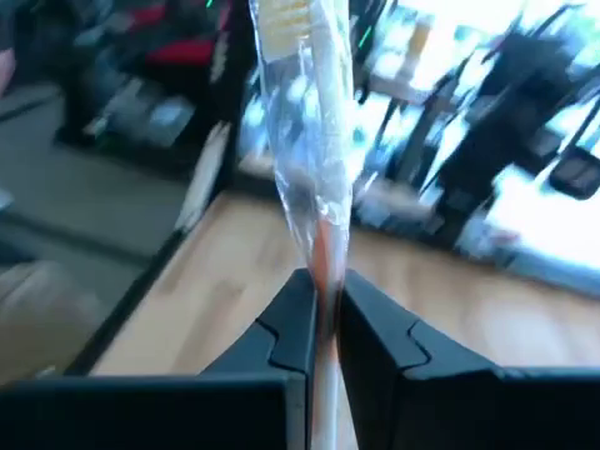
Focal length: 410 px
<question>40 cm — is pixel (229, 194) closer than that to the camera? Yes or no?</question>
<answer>no</answer>
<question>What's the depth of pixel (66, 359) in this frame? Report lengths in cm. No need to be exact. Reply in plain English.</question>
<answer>From the lens, pixel (66, 359) is about 35 cm away.</answer>
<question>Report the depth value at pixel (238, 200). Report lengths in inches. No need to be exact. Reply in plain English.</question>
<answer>Relative to the camera, pixel (238, 200) sits at a depth of 25 in.</answer>
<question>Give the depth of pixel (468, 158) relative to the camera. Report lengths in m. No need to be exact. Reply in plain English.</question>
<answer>Measured from the camera, pixel (468, 158) is 0.57 m away.</answer>
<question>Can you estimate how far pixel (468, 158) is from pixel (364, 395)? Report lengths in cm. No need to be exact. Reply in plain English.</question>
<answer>Pixel (468, 158) lies at a distance from pixel (364, 395) of about 55 cm.</answer>
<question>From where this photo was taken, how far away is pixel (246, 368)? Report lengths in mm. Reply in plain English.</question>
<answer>Pixel (246, 368) has a depth from the camera of 59 mm.</answer>
